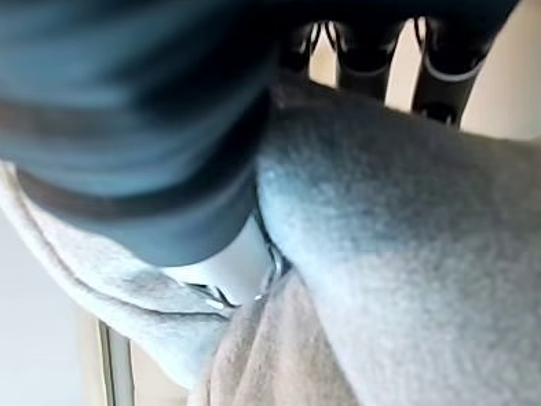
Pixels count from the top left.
camera to the point at (460, 191) longer than camera to the point at (373, 94)? Reply YES or NO.
Answer:
NO
Which is the more distant of the point at (277, 285) and the point at (208, 131)?
Answer:
point at (277, 285)
Depth reading at the point at (183, 168) in cm?
Answer:
6.7
From the camera, how far is the point at (497, 28) in cm?
Answer:
9.9
From the point at (208, 131), how far is the point at (460, 191) in cm?
Answer:
5.0
Distance of the point at (373, 94) relative to the point at (497, 28) in cm?
Answer:
3.6
Looking at this photo, what's the depth of the point at (157, 295) in cm?
Answer:
11.1
